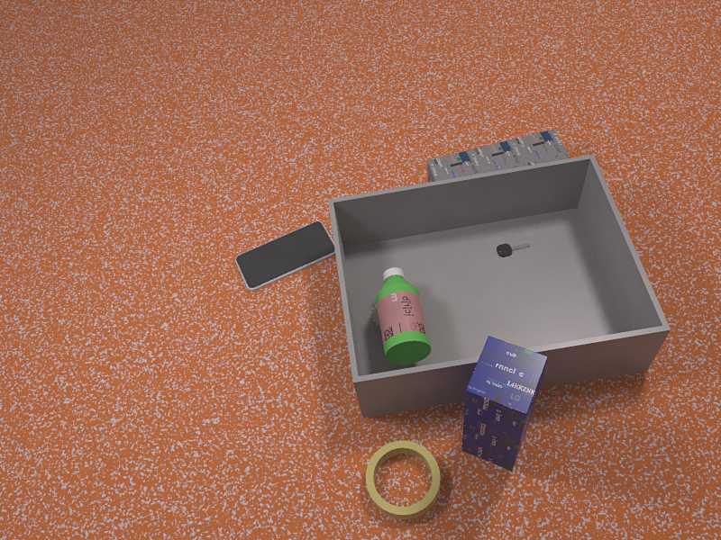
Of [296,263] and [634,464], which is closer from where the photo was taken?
[634,464]

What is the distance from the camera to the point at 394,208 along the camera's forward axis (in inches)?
41.57

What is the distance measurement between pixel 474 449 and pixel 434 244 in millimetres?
348

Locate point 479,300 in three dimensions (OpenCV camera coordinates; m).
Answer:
(0.179, 0.046, 1.043)

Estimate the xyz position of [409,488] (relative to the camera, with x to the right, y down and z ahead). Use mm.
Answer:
(64, 286, 902)

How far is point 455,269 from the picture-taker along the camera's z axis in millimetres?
1077

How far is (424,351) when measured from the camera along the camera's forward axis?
0.943 metres

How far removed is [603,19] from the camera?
1.366 m

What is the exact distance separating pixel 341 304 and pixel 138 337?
31.9 cm

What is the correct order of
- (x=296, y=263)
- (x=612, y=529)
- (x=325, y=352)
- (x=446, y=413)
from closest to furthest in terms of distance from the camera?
(x=612, y=529), (x=446, y=413), (x=325, y=352), (x=296, y=263)

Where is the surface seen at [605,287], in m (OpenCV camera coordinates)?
(0.366, 0.026, 1.032)

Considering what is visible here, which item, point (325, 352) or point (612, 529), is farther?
point (325, 352)

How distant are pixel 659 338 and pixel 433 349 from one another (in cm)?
30.3

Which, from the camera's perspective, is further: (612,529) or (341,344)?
(341,344)

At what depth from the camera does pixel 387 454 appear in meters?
0.912

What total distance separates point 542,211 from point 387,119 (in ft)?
1.133

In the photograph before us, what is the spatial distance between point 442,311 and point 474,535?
322mm

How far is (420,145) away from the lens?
123.2cm

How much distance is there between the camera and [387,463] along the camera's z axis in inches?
36.34

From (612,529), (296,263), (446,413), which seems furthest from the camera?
(296,263)

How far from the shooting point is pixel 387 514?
2.882ft

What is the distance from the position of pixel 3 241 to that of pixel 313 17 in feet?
2.494

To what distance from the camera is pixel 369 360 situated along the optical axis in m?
1.006
